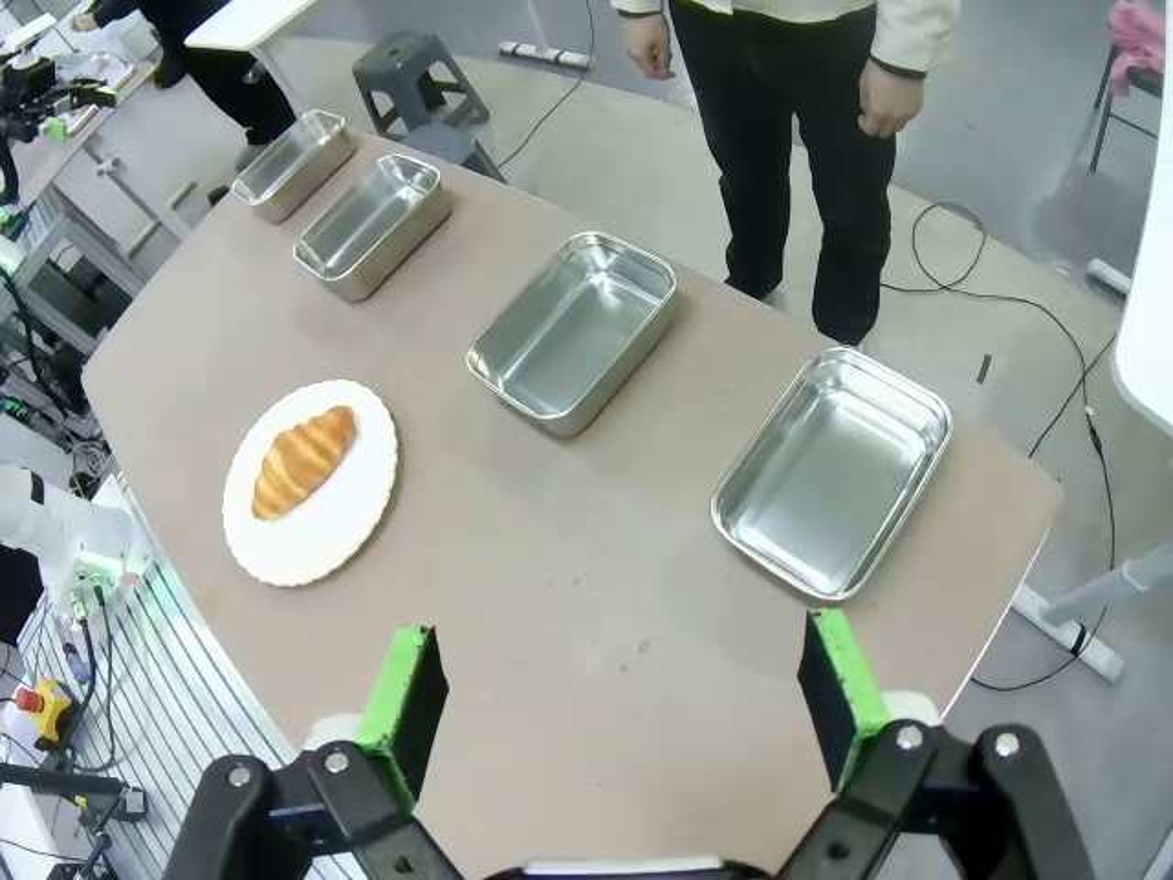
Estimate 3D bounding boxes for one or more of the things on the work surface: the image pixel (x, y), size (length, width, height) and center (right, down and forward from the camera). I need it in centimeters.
- rectangular metal tray: [822, 492], [17.8, 13.1, 4.6], [19.5, 2.4, 49.2] cm
- rectangular metal tray: [570, 338], [18.6, 14.2, 5.3], [-0.3, -10.0, 60.4] cm

